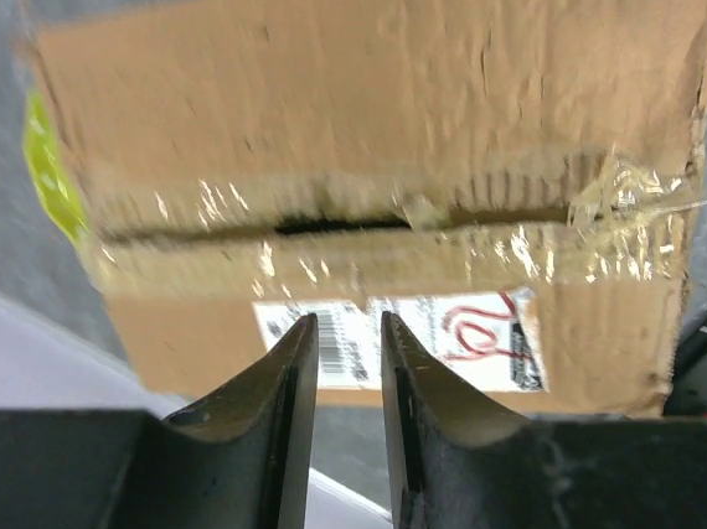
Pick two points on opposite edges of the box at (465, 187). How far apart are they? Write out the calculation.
Real size: about 25.4 cm
Opposite edges: (78, 187), (697, 187)
Apparent size = 697 - 78 = 619 px
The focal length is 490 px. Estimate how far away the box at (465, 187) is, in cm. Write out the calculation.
Depth = focal length * real size / apparent size = 490 * 25.4 / 619 = 20.1 cm
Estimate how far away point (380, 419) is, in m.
0.478
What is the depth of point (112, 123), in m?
0.208
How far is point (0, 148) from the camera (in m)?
0.452
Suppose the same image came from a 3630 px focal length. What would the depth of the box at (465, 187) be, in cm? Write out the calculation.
Depth = focal length * real size / apparent size = 3630 * 25.4 / 619 = 149.0 cm
